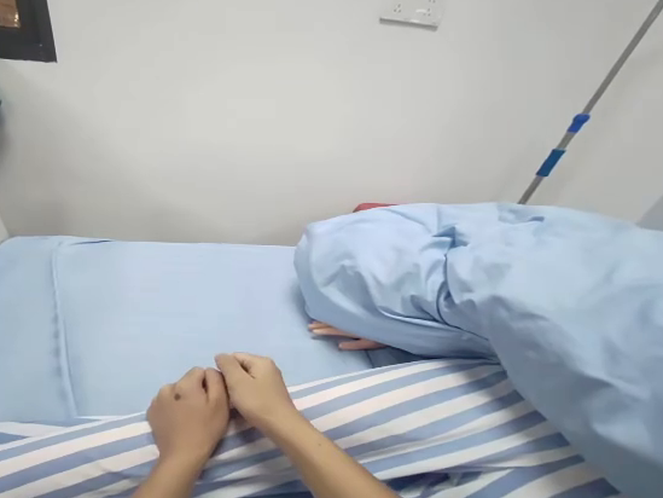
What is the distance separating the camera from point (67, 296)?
59.5 cm

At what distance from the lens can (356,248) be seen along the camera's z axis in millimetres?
556

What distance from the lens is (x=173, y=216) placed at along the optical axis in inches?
45.68

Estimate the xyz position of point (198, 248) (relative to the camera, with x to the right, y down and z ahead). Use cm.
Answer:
(-33.1, -0.4, 88.8)

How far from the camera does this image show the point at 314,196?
1228mm

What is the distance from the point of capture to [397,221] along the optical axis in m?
0.587

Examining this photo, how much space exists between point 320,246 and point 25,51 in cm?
114.0

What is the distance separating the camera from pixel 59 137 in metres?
1.030

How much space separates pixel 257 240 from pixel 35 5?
100.7 cm

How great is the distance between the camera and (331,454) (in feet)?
0.955

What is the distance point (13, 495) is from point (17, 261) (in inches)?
24.15

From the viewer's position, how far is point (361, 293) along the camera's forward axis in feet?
1.771

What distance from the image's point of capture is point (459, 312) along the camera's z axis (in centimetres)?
47.8

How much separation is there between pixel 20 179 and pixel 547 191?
1736 millimetres

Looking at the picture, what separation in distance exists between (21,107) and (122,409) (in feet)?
3.956

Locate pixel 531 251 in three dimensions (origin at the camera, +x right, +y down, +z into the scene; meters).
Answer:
(0.209, 0.004, 0.455)

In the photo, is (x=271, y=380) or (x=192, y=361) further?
(x=192, y=361)

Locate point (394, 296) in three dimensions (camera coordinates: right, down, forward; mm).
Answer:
(77, 83, 509)

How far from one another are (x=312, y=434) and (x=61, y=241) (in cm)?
82.2
